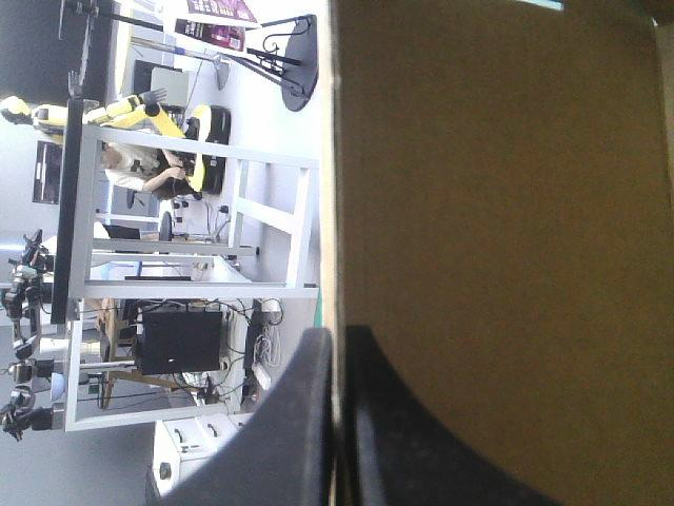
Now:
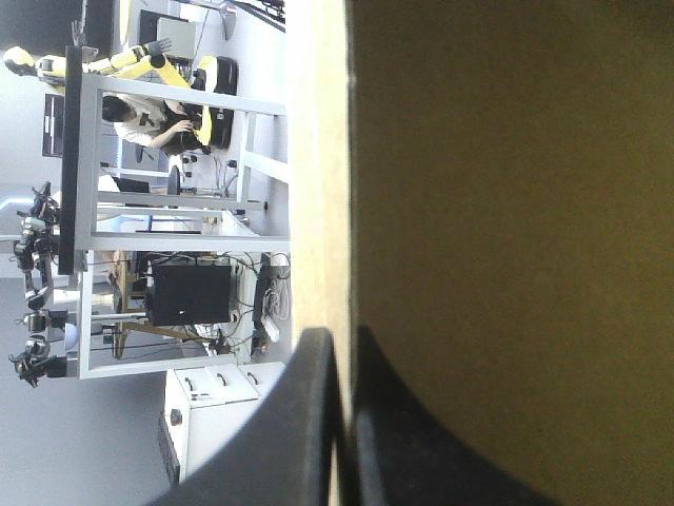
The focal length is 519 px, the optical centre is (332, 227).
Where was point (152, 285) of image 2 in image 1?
[141, 332]
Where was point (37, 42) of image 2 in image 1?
[33, 92]
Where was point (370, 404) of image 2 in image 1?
on the gripper
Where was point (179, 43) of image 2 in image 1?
[173, 92]
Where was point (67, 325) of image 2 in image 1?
[54, 374]
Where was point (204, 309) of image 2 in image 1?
[194, 356]
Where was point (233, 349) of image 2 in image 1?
[223, 398]
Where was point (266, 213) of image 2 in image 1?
[258, 258]
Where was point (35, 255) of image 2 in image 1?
[24, 303]
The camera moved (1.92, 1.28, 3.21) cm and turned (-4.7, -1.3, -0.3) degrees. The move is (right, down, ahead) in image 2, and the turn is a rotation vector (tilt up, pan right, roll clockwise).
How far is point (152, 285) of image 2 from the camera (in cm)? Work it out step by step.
Same point in image 1: (141, 332)
Lens distortion: small
Without the rotation = (141, 332) rotated by (4.7, 1.3, 0.3) degrees = (156, 287)
Shift in x = 156 - 152 = 4 px, too small to triangulate
Estimated depth ~ 306.3 cm
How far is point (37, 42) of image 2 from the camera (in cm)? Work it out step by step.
Same point in image 1: (33, 92)
Lens distortion: small
Without the rotation = (33, 92) rotated by (4.7, 1.3, 0.3) degrees = (42, 46)
Shift in x = 42 - 37 = 5 px, too small to triangulate
Estimated depth ~ 415.8 cm
